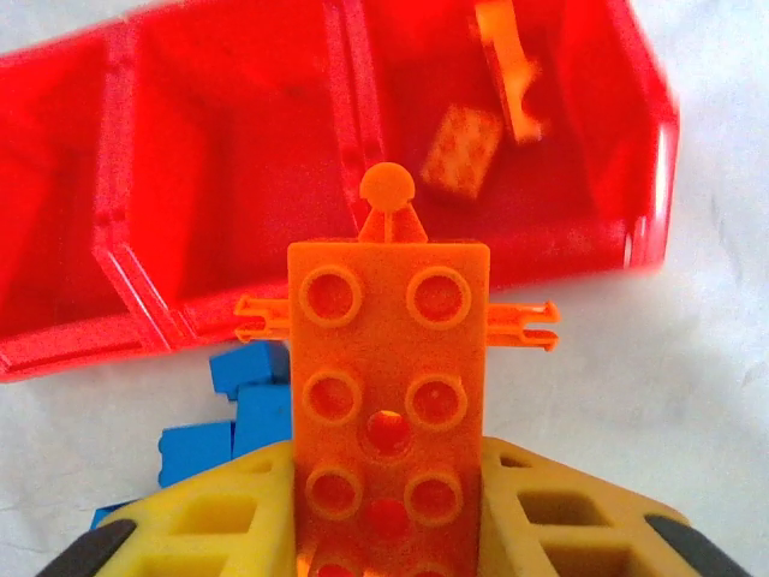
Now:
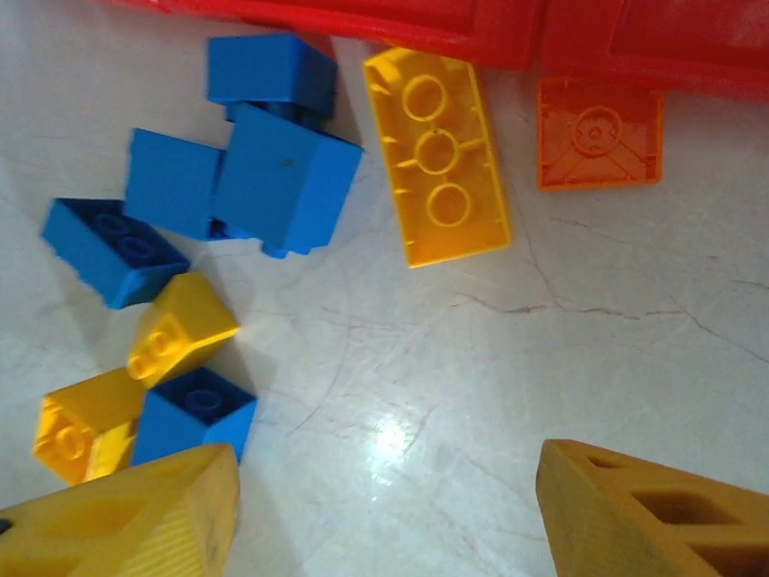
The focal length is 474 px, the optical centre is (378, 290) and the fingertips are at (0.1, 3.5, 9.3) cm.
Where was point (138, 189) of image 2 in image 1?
[172, 468]
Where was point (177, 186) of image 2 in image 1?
[203, 456]
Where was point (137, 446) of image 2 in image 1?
out of view
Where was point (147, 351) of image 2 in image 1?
out of view
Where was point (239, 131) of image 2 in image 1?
[242, 404]
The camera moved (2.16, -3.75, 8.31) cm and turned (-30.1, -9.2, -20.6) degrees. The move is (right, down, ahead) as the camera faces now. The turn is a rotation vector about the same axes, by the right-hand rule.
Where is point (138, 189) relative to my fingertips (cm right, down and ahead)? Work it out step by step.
Match in image 1: (172, 468)
Lens distortion: small
Corrected for the turn = (172, 468) rotated by (30.1, 9.2, 20.6) degrees = (258, 148)
Parallax in x = 258 - 138 = 120 px
Pixels from centre = 258 - 378 = -120 px
Depth = (focal length * move right - pixels from centre * move ahead) / parallax = (474 * 2.16 - (-120) * 8.31) / 120 = (1023.84 - (-997.2)) / 120 = 2021.04 / 120 = 16.8 cm
Right of the camera = (x - centre x) * depth / focal length = (138 - 378) * 16.8 / 474 = -8.5 cm
Down from the camera = (y - centre y) * depth / focal length = (189 - 290) * 16.8 / 474 = -3.6 cm
Offset = (right, down, depth) - fingertips = (-8.5, -3.6, 16.8) - (0.1, 3.5, 9.3) = (-8.6, -7.1, 7.5) cm
Between the fingers? no
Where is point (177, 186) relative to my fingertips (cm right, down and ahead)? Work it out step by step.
Match in image 1: (203, 456)
Lens distortion: small
Corrected for the turn = (203, 456) rotated by (30.1, 9.2, 20.6) degrees = (286, 148)
Parallax in x = 286 - 177 = 109 px
Pixels from centre = 286 - 378 = -92 px
Depth = (focal length * move right - pixels from centre * move ahead) / parallax = (474 * 2.16 - (-92) * 8.31) / 109 = (1023.84 - (-764.52)) / 109 = 1788.36 / 109 = 16.4 cm
Right of the camera = (x - centre x) * depth / focal length = (177 - 378) * 16.4 / 474 = -7.0 cm
Down from the camera = (y - centre y) * depth / focal length = (186 - 290) * 16.4 / 474 = -3.6 cm
Offset = (right, down, depth) - fingertips = (-7.0, -3.6, 16.4) - (0.1, 3.5, 9.3) = (-7.1, -7.1, 7.1) cm
Between the fingers? no
